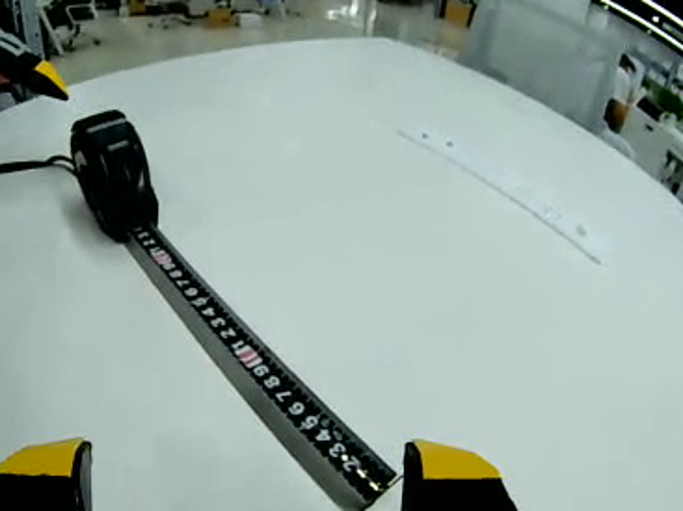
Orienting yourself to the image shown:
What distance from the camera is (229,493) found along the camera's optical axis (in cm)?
15.5

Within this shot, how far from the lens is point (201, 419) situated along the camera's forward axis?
17.8 centimetres

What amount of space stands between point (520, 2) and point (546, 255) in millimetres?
910

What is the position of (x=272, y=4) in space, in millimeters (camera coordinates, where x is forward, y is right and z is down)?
(4250, -710, -3204)

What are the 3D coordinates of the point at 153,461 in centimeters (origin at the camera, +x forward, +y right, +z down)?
(15.5, -8.4, 10.1)

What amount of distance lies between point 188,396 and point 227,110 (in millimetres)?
385

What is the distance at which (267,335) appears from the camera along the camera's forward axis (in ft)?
0.73

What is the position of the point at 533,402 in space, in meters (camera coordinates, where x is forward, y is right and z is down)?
(0.222, 0.129, 0.092)

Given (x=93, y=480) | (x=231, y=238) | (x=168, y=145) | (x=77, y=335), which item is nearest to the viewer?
(x=93, y=480)

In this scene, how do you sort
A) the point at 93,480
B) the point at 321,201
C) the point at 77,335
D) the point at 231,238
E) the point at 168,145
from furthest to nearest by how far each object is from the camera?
the point at 168,145, the point at 321,201, the point at 231,238, the point at 77,335, the point at 93,480

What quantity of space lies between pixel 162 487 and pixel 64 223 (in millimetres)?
239

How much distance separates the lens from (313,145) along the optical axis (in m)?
0.40

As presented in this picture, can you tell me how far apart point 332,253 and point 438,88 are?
1.526 ft

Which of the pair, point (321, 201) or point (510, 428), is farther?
point (321, 201)

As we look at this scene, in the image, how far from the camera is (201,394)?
18.8cm

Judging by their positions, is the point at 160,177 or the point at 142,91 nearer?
the point at 160,177

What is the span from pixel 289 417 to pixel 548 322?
0.683ft

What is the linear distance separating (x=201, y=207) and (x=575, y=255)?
355 millimetres

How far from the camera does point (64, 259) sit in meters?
0.24

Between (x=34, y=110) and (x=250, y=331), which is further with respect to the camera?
(x=34, y=110)

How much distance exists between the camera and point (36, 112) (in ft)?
1.42

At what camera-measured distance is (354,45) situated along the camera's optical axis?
791 millimetres

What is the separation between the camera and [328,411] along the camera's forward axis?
0.19 metres
